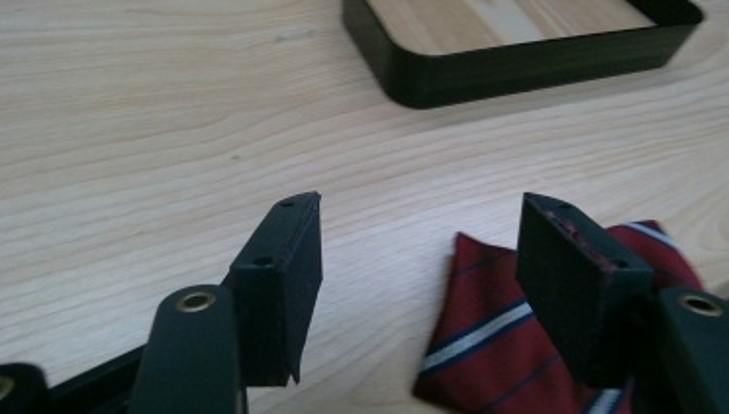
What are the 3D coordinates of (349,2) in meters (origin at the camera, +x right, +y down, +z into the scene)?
(-0.008, -0.108, 0.223)

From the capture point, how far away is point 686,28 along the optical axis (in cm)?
22.9

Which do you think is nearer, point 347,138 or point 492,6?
point 347,138

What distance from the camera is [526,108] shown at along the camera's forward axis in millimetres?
216

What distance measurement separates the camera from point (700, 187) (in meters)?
0.196

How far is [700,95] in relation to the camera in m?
0.241

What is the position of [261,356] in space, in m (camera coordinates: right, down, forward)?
(-0.018, 0.026, 0.075)

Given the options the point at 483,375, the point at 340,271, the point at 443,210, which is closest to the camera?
the point at 483,375

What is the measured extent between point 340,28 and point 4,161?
0.547 ft

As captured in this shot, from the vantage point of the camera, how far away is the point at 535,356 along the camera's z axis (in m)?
0.130

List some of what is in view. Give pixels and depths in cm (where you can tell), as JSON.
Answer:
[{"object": "bow tie", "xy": [514, 360]}, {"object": "tray", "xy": [522, 59], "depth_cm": 20.2}]

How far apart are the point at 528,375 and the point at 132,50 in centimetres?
22.5

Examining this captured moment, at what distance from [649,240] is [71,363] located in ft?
0.657

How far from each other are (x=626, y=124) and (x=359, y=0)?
0.501 ft

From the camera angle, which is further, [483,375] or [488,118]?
[488,118]

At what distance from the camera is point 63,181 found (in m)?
0.163

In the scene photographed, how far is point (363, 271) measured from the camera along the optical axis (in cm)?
15.4

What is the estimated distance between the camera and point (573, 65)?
0.220 m
